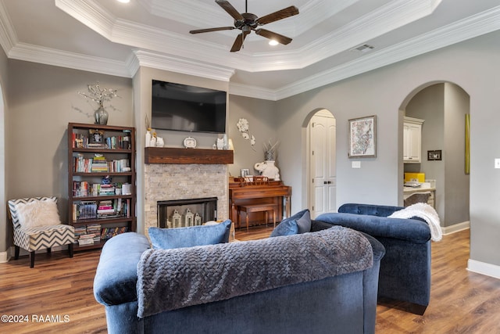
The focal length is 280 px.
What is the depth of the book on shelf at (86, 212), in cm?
409.0
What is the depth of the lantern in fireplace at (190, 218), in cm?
457.4
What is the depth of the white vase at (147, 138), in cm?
410.2
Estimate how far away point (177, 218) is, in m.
4.480
